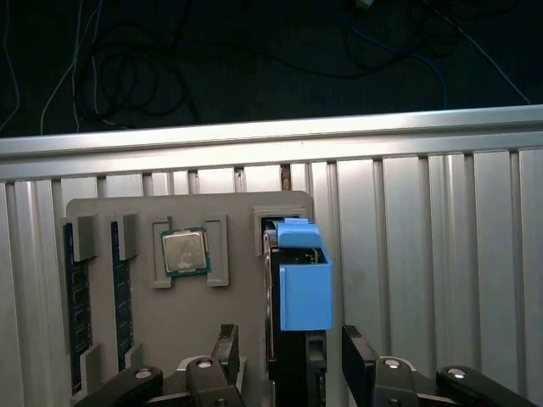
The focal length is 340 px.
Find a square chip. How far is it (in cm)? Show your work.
Position in the image: (183, 246)
Edge pixels: (182, 230), (188, 273)
Span in pixels = √((188 - 182)² + (273 - 230)²) = 43 px
Physical span ≈ 3.6 cm
Distance from the camera = focal length × physical span / span in pixels = 340 × 3.6 / 43 = 28.5 cm
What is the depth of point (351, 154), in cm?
28.8
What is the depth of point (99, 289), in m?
0.283
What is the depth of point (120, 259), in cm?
26.4
